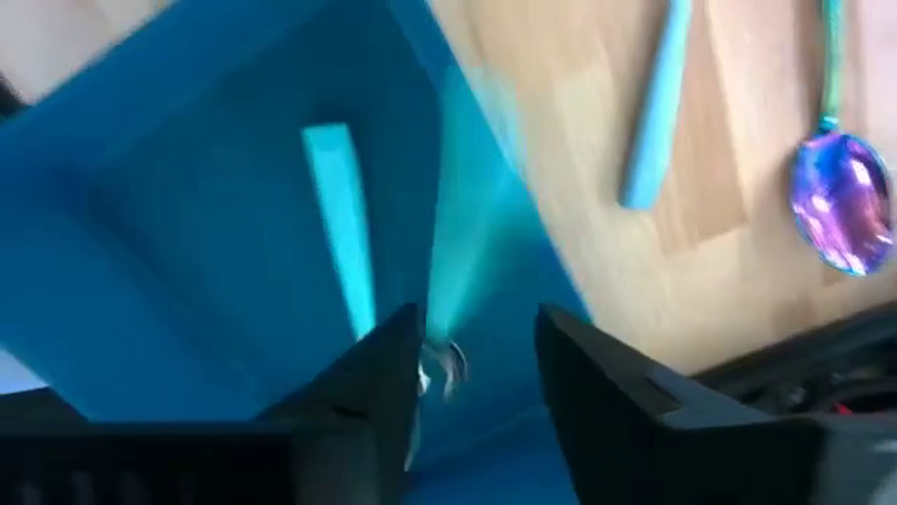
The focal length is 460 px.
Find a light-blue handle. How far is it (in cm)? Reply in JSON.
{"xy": [652, 147], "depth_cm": 20.1}
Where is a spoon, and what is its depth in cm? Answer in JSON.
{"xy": [838, 176], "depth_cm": 20.2}
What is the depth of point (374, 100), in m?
0.20
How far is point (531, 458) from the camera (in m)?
0.26
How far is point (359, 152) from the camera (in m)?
0.20
